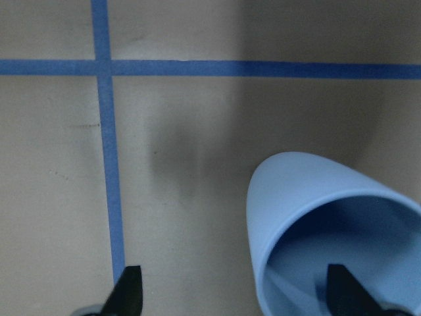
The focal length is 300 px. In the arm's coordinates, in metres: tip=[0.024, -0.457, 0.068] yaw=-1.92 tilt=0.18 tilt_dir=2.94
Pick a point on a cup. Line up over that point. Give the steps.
Cup: at (296, 191)
Spot straight below the gripper: (226, 209)
Offset right in the picture ≈ 0.026 m
Offset up in the picture ≈ 0.048 m
Picture right, in the arm's axes = (cos(yaw), sin(yaw)) = (cos(-1.92), sin(-1.92)) = (-0.342, -0.940)
Picture up, in the arm's axes = (-sin(yaw), cos(yaw)) = (0.940, -0.342)
Move = offset right × picture right + offset up × picture up = 0.026 × (-0.342, -0.940) + 0.048 × (0.940, -0.342) = (0.036, -0.041) m
Goal = tip + move = (0.024, -0.457) + (0.036, -0.041) = (0.060, -0.498) m
Length of the move = √(0.036² + (-0.041)²) = 0.055 m
Lined up to begin with (within 0.02 m)? 0.055 ≥ 0.02, so no
